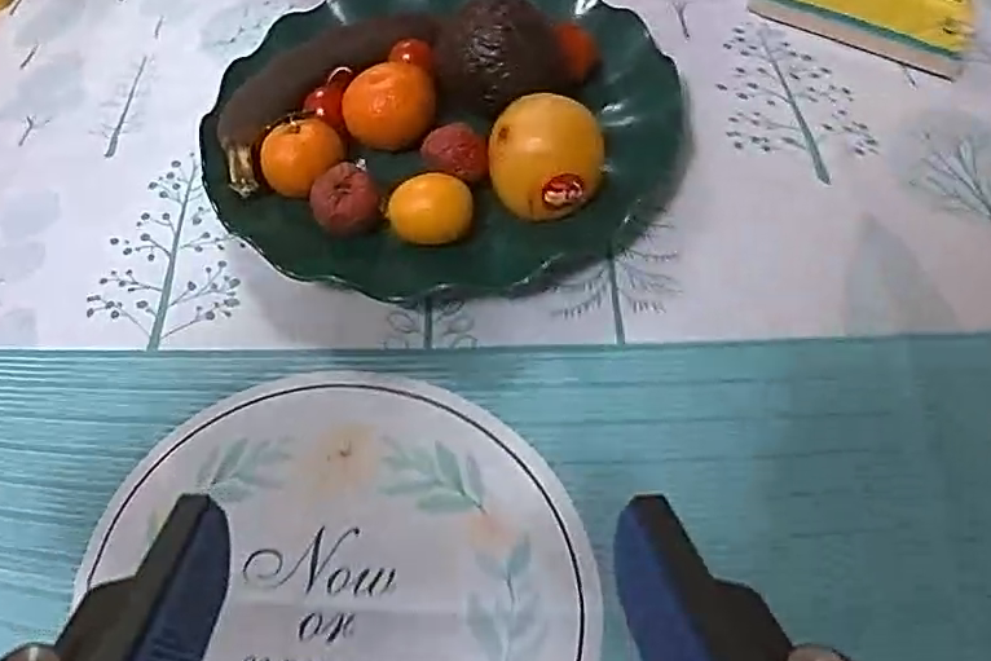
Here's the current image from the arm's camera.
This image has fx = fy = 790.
(1) How far does the fruit seen at (544, 145) lie from the point of view of this shot in cm? No need to be exact. Number only.
Solution: 32
(2) How wide should I open the fingers to get around the fruit seen at (544, 145) in cm? No need to be exact. Number only.
Solution: 5
